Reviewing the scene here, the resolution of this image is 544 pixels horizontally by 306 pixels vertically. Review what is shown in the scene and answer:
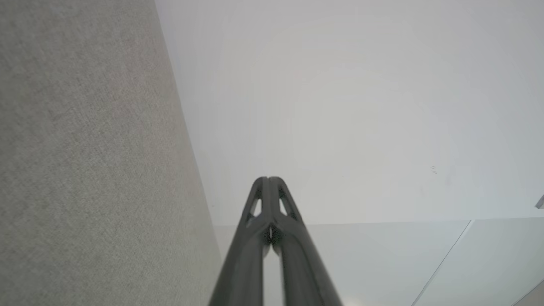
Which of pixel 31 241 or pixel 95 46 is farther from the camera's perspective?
pixel 95 46

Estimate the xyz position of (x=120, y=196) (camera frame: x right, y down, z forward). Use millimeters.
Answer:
(-138, 40, 218)

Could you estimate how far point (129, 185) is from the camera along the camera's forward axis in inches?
9.16

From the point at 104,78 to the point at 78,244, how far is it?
13.5cm

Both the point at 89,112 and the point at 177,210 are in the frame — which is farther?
the point at 177,210

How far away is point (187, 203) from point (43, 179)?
0.25 metres

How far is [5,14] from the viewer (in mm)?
121

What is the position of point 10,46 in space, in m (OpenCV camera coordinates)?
(-0.147, -0.060, 0.125)

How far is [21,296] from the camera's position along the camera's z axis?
13.4 centimetres

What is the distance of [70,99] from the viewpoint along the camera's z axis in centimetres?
16.6

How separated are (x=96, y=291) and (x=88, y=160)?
0.350 ft

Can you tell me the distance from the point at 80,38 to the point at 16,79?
0.07 metres

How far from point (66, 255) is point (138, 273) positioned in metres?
0.10

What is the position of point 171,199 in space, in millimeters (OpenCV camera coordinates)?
(-136, 63, 328)

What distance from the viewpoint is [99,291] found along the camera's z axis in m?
0.19

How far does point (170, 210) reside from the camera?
32.3 cm

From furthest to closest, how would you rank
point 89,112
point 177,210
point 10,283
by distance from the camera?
point 177,210
point 89,112
point 10,283

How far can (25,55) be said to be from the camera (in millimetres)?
134

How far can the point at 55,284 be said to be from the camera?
6.12 inches

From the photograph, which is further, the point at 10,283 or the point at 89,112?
the point at 89,112

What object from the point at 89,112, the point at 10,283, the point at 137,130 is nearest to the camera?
the point at 10,283

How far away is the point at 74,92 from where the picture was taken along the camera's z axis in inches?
6.67

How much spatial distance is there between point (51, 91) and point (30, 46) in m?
0.03
